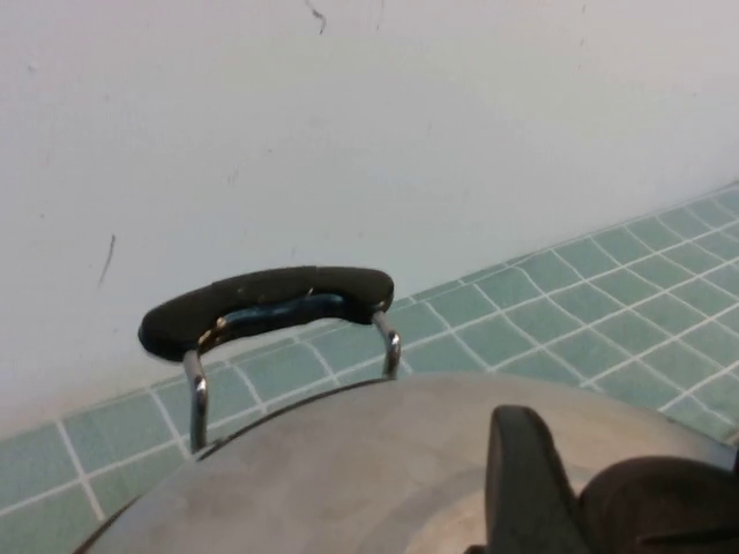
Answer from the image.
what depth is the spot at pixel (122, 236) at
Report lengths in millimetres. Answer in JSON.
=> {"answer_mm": 362}
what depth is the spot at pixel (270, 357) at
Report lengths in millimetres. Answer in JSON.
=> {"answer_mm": 455}
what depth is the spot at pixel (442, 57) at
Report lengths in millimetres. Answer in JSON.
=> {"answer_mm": 420}
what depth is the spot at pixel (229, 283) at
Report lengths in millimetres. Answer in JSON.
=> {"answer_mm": 229}
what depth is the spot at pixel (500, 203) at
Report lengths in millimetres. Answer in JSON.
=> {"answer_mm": 556}
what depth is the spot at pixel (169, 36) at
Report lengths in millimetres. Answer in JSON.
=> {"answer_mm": 317}
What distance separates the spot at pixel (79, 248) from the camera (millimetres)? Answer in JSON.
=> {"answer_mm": 350}
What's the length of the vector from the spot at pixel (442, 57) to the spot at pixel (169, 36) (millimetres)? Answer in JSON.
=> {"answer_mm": 171}
